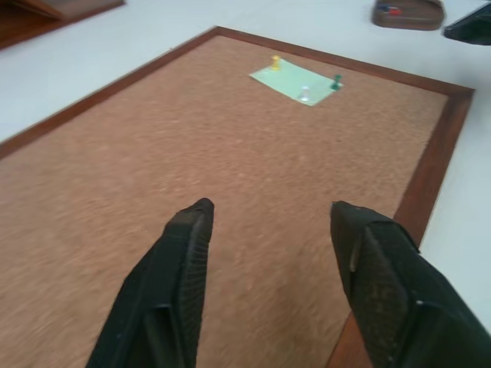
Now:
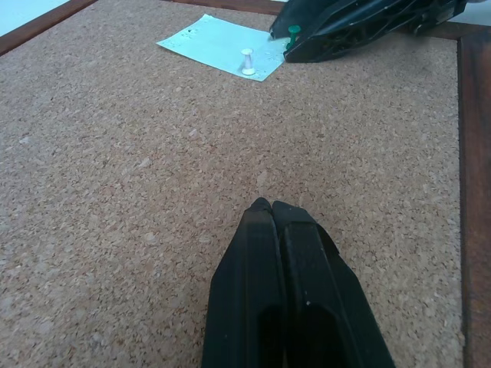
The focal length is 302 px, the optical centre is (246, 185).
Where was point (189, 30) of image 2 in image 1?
[269, 68]
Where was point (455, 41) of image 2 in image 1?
[446, 96]
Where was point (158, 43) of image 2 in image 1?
[249, 74]
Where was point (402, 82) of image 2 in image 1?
[400, 118]
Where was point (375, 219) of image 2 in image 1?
[358, 185]
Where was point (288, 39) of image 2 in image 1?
[333, 82]
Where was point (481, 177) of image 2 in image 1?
[425, 175]
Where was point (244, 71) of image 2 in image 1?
[301, 99]
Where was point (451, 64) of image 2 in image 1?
[437, 111]
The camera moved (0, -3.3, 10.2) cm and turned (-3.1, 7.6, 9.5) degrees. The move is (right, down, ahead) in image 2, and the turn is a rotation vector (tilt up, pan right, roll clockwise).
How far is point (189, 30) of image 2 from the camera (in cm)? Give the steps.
Match in image 1: (269, 68)
Lens distortion: small
With the camera's turn undone = (269, 68) rotated by (3.1, -7.6, -9.5) degrees = (208, 50)
Parallax in y = 50 - 30 = 20 px
Pixels from centre = 50 - 185 = -135 px
Depth = (focal length × move down - pixels from centre × move ahead) / parallax = (302 × (-3.3) - (-135) × 10.2) / 20 = (-996.6 - (-1377)) / 20 = 380.4 / 20 = 19.0 cm
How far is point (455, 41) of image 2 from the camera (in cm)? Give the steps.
Match in image 1: (446, 96)
Lens distortion: small
With the camera's turn undone = (446, 96) rotated by (3.1, -7.6, -9.5) degrees = (379, 58)
Parallax in x = 379 - 455 = -76 px
Pixels from centre = 379 - 246 = 133 px
Depth = (focal length × move right - pixels from centre × move ahead) / parallax = (302 × 0 - 133 × 10.2) / (-76) = (0 - 1356.6) / (-76) = -1356.6 / (-76) = 17.8 cm
